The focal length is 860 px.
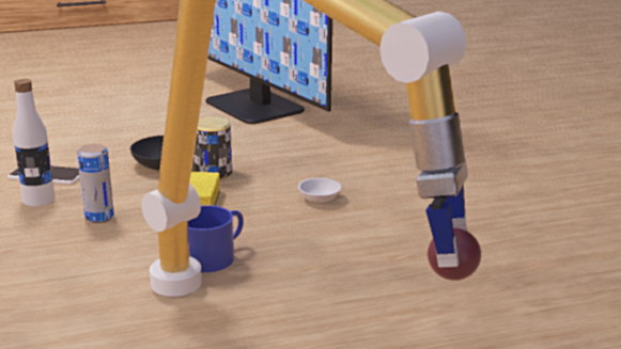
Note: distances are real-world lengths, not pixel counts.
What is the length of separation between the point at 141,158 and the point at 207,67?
0.772 metres

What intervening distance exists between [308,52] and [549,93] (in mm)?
710

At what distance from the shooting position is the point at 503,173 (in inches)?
68.06

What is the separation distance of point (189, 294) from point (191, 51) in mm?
390

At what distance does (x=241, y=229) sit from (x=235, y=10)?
802 mm

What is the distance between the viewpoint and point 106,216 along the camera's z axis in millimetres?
1504

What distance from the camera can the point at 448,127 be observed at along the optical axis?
0.860m

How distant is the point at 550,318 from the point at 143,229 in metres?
0.692

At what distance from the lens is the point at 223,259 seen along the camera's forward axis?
1.355m

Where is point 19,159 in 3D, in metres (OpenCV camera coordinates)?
(-0.528, -0.027, 1.539)

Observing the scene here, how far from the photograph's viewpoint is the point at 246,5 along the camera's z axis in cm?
201.5

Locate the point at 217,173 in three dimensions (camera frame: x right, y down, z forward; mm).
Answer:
(-177, -2, 1620)

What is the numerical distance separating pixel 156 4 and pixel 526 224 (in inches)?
69.36

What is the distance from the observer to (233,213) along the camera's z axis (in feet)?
4.592

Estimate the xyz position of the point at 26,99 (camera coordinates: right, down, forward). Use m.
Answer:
(-0.504, -0.133, 1.506)

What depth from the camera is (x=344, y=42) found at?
267.7 cm

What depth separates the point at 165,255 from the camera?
4.162 feet

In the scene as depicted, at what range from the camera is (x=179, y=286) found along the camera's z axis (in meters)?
1.270
